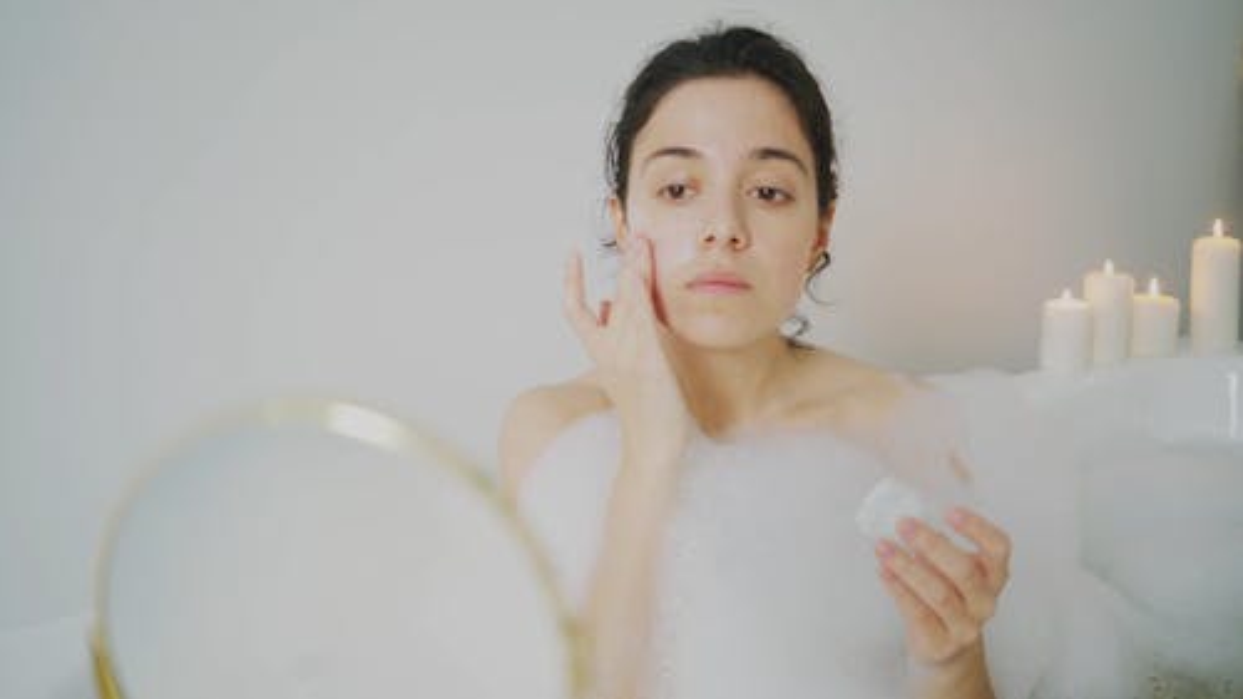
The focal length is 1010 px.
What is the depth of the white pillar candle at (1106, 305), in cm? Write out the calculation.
Opposite edges: (1108, 259), (1107, 364)
True size ≈ 17.4 cm
Size in pixels = sqrt((1108 - 1107)^2 + (364 - 259)^2) = 105 px
Depth = focal length * true size / size in pixels = 1010 * 17.4 / 105 = 167.4 cm
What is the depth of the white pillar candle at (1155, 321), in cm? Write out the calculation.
Opposite edges: (1155, 276), (1151, 357)
True size ≈ 13.6 cm
Size in pixels = sqrt((1155 - 1151)^2 + (357 - 276)^2) = 81 px
Depth = focal length * true size / size in pixels = 1010 * 13.6 / 81 = 169.6 cm
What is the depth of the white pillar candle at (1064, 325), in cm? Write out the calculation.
Opposite edges: (1066, 287), (1064, 372)
True size ≈ 13.5 cm
Size in pixels = sqrt((1066 - 1064)^2 + (372 - 287)^2) = 85 px
Depth = focal length * true size / size in pixels = 1010 * 13.5 / 85 = 160.4 cm
